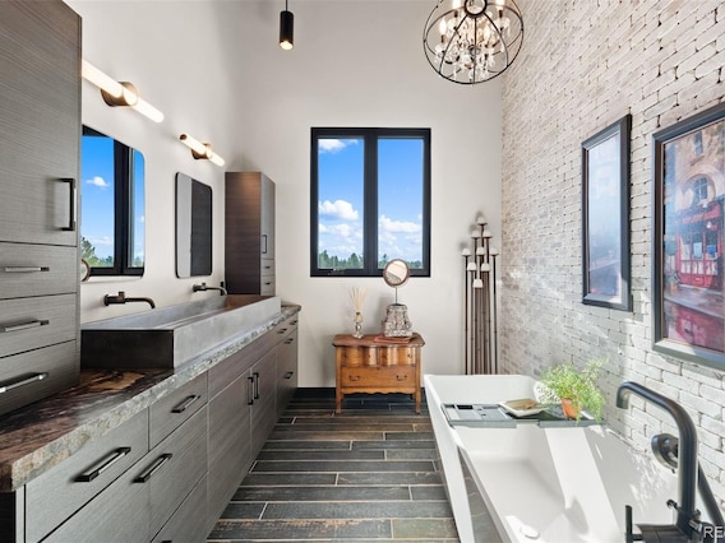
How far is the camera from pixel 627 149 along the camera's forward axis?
1.87m

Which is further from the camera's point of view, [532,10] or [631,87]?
[532,10]

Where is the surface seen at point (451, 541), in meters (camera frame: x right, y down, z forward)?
(0.44, 1.33, 1.88)

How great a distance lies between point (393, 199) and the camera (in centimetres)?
404

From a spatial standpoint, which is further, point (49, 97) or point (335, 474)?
point (335, 474)

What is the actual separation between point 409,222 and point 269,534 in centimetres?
294

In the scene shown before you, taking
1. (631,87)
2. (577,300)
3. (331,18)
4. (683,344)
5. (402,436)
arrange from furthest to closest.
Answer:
1. (331,18)
2. (402,436)
3. (577,300)
4. (631,87)
5. (683,344)

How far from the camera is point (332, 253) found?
13.3 feet

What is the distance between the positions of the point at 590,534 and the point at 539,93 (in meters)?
2.91

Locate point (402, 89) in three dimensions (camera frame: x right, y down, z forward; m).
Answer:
(0.42, -1.87, 3.92)

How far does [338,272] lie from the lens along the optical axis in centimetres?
401

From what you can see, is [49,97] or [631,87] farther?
[631,87]

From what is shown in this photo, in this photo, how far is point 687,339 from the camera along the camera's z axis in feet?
4.87

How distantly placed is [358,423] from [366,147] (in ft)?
8.87

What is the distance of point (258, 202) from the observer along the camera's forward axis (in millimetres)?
3564

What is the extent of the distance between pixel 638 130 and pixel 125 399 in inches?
94.5

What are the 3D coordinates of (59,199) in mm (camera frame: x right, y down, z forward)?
(-947, -226, 1241)

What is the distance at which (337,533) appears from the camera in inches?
76.8

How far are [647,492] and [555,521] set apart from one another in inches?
16.1

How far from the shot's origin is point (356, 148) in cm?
404

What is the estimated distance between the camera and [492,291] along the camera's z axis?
387cm

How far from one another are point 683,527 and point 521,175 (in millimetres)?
3048

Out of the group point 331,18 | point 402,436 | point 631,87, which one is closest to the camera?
point 631,87
